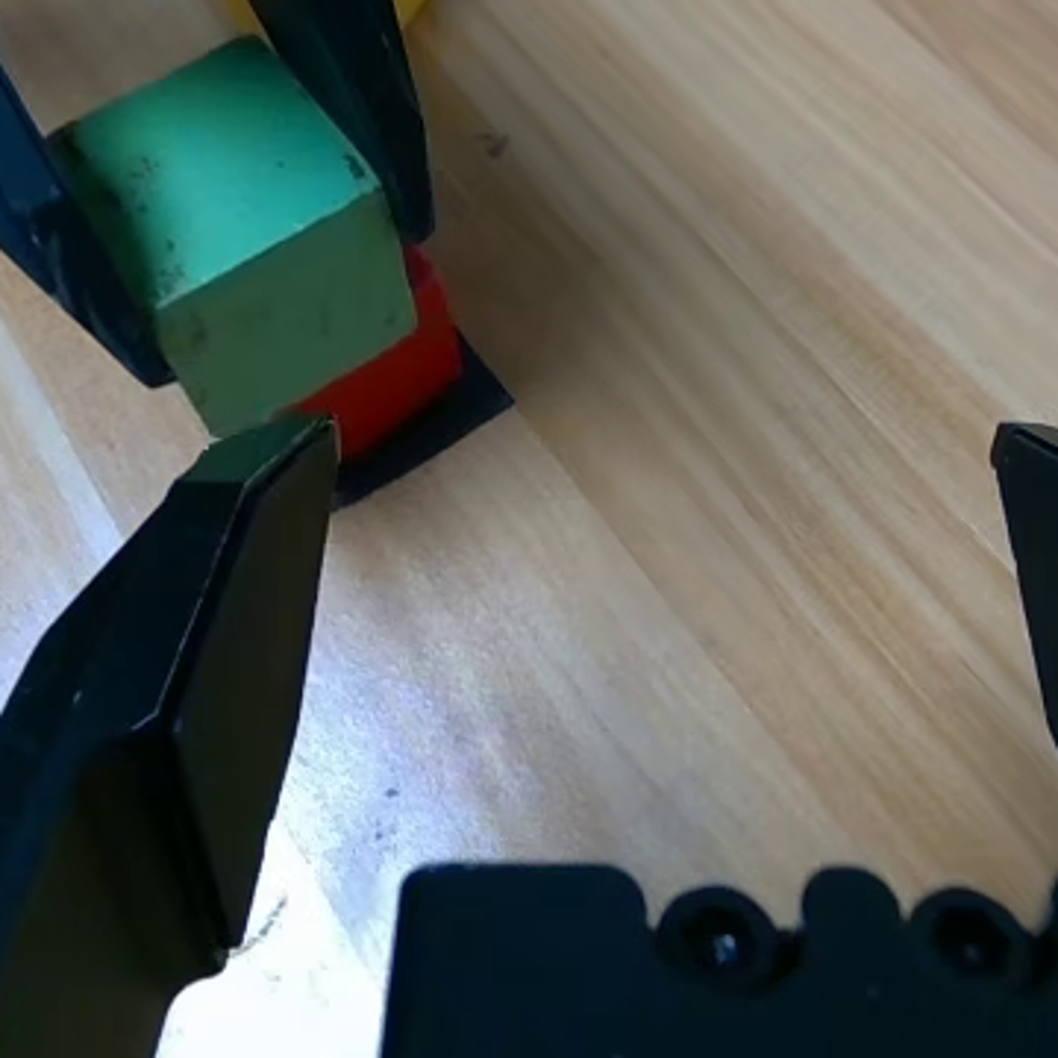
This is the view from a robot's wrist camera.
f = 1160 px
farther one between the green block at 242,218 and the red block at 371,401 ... The red block
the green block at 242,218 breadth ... 4.0 centimeters
